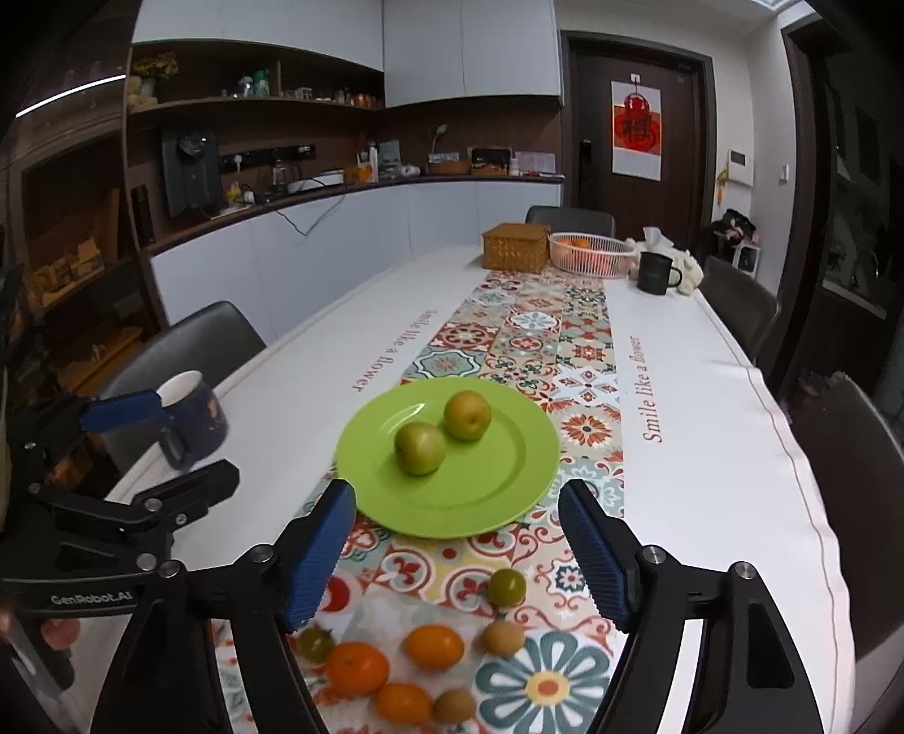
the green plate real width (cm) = 21
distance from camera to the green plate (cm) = 32
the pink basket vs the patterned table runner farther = pink basket
